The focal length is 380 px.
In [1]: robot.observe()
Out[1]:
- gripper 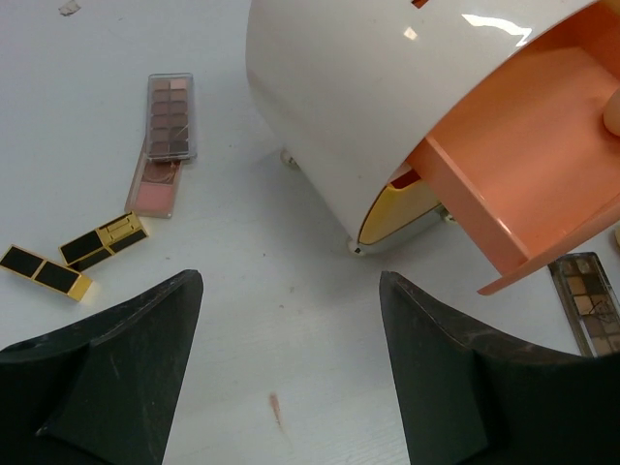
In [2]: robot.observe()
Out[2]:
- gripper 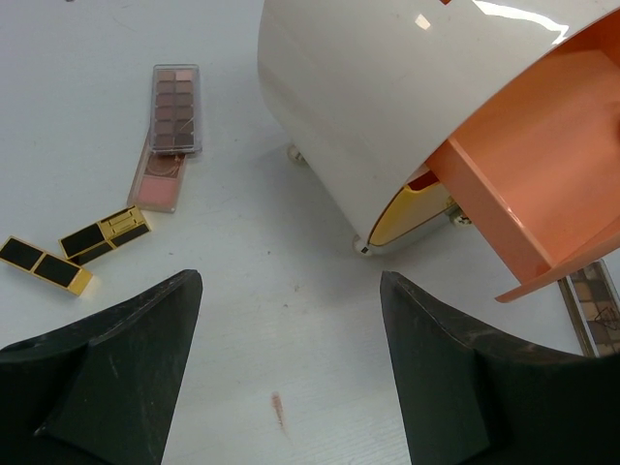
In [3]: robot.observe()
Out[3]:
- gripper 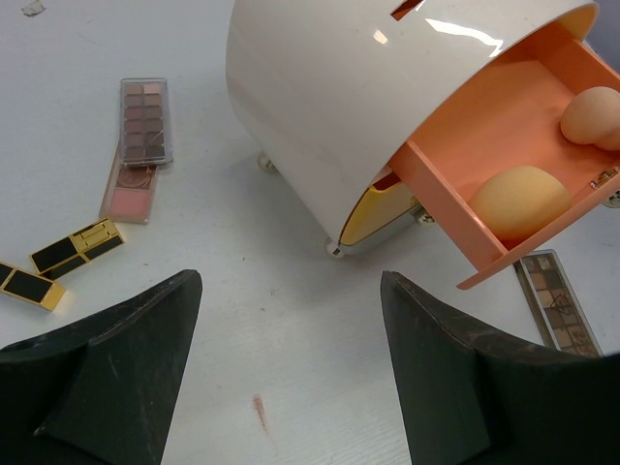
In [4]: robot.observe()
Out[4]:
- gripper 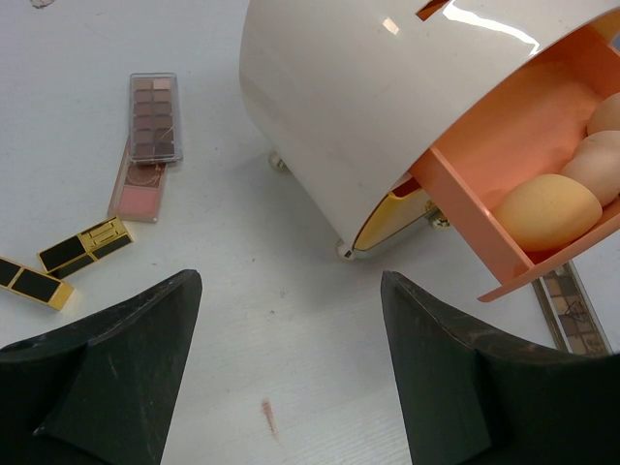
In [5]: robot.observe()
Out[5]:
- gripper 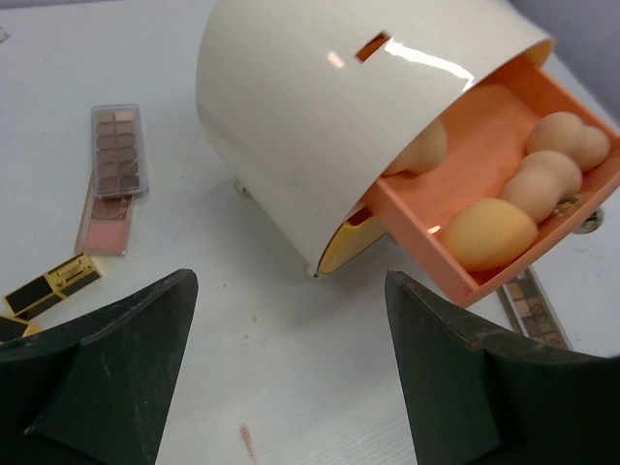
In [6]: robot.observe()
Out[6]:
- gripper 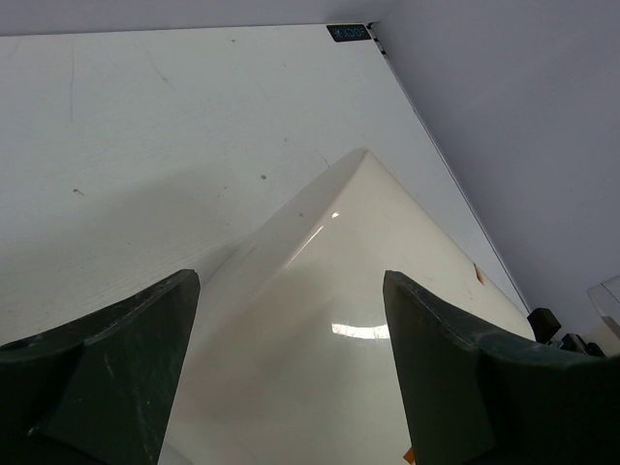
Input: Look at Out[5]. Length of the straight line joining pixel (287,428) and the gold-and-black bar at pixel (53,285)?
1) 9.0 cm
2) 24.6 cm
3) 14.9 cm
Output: 2
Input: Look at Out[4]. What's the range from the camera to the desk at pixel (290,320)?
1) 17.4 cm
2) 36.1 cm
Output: 2
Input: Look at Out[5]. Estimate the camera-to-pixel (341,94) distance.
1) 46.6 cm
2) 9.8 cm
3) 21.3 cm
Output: 3
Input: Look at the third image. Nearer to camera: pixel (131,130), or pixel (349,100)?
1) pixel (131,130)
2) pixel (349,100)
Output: 2
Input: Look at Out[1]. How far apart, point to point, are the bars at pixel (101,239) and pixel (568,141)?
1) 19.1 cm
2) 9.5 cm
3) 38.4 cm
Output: 3
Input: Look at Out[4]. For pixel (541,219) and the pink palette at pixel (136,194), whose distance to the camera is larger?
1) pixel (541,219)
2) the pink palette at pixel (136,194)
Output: 2
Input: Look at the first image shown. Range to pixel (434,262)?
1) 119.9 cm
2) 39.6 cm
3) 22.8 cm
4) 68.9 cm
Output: 2
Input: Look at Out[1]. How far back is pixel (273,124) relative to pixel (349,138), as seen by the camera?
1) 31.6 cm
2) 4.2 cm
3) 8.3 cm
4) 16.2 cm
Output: 3
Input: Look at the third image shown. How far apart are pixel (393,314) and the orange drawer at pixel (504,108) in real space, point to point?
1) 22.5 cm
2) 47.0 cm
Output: 1
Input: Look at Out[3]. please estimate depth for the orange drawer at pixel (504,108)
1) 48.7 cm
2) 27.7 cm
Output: 2
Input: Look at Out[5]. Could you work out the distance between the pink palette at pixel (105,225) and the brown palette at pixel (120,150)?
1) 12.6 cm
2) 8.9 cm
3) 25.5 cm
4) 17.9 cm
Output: 2
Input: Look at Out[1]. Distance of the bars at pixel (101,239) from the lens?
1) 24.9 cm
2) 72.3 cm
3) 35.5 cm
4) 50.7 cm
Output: 3
